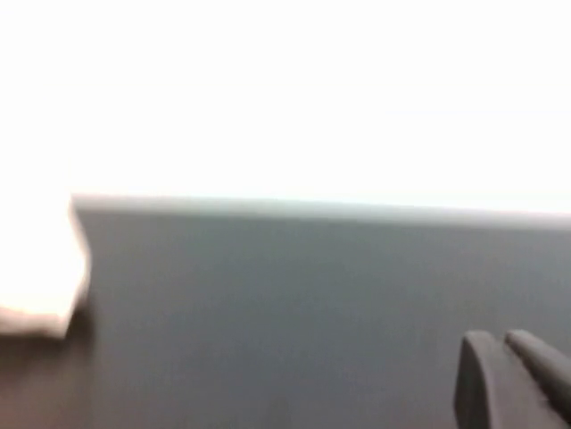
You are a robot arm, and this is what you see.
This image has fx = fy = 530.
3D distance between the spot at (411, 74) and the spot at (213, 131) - 0.207 m
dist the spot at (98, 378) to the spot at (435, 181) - 0.398 m
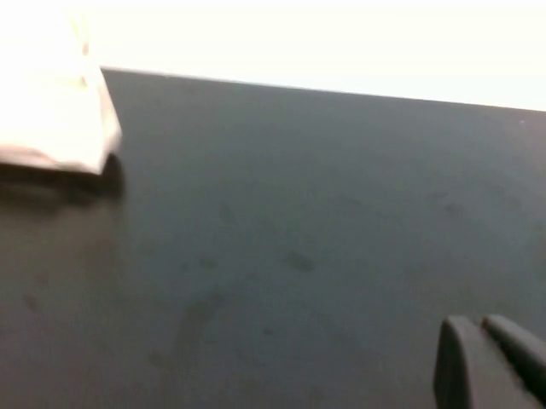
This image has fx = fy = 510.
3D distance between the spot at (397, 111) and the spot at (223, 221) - 0.238 m
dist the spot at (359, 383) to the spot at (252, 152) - 0.199 m
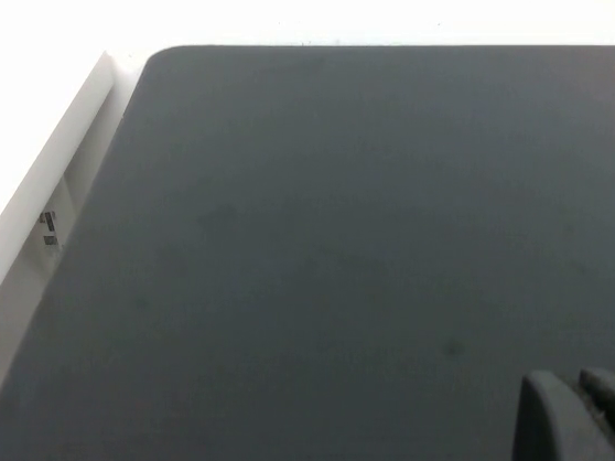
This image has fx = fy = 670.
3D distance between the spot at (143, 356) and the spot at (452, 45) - 0.370 m
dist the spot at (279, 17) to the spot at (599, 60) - 0.251 m
